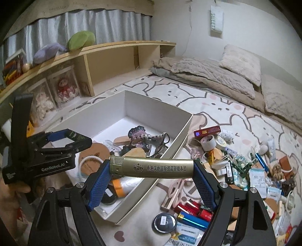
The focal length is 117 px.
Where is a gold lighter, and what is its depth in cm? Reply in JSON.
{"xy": [153, 167], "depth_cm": 10.2}
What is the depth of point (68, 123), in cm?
26.4
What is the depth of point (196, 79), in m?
0.73
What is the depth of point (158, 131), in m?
0.41
